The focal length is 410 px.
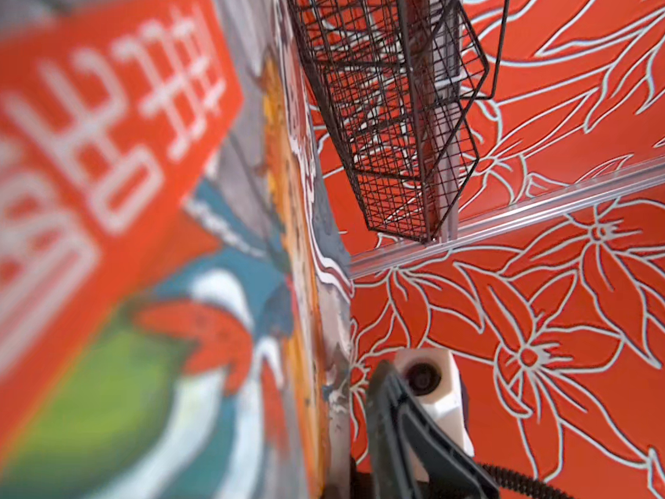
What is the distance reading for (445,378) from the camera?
0.214 meters

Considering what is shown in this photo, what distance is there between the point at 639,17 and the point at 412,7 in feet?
0.892

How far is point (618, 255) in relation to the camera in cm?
74.5

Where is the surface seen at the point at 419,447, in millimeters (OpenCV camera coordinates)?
(28, 61, 135)

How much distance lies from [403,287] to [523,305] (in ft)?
0.699

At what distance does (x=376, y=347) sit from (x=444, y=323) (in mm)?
133

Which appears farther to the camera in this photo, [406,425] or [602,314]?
[602,314]

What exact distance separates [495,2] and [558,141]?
0.976 ft

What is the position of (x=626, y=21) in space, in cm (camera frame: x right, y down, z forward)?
(31.1, -22.5, 47.3)

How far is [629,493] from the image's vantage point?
2.036 ft

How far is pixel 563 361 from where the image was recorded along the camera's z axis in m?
0.706

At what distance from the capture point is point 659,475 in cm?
62.0

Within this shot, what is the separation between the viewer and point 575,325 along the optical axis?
0.722 metres

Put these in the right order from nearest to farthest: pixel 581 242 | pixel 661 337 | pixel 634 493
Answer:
pixel 634 493
pixel 661 337
pixel 581 242

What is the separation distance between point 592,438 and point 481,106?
50.8 cm

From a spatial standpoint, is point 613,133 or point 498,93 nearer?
point 498,93

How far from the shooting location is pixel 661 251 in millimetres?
730

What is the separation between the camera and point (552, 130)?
0.614 meters

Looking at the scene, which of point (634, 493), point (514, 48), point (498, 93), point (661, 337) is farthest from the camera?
point (661, 337)

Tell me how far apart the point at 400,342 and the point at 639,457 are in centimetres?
38.5

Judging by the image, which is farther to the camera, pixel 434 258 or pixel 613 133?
pixel 434 258

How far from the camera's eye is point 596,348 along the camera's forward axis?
27.62 inches

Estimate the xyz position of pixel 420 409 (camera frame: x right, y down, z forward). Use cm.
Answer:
(2.8, 4.8, 13.2)
